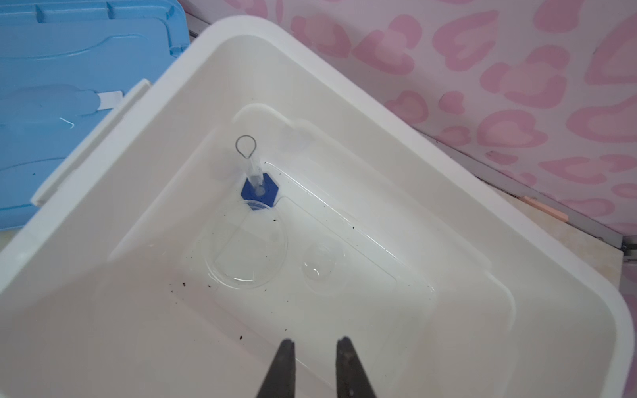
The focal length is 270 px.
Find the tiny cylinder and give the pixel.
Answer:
(258, 185)

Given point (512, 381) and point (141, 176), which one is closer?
point (141, 176)

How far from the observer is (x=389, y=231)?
0.29 meters

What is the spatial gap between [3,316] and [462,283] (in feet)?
1.10

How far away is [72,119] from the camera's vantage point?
29.6 cm

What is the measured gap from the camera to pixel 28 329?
0.14 meters

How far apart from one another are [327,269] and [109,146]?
23.8cm

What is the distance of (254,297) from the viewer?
29.7cm

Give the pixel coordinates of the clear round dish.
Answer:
[249, 247]

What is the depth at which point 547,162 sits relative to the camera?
0.34 meters

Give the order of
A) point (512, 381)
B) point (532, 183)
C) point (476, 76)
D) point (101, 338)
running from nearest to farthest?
point (101, 338)
point (512, 381)
point (476, 76)
point (532, 183)

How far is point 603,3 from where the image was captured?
19.3 cm

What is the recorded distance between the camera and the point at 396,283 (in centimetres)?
32.7

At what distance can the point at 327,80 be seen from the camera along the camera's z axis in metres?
0.17

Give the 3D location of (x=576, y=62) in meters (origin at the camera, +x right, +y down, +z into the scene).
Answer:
(0.221, -0.109, 0.233)

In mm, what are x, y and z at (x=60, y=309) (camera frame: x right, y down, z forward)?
(-155, 62, 157)

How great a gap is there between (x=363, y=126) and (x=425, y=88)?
0.19m

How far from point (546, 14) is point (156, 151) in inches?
11.86

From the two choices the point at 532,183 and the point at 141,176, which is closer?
the point at 141,176
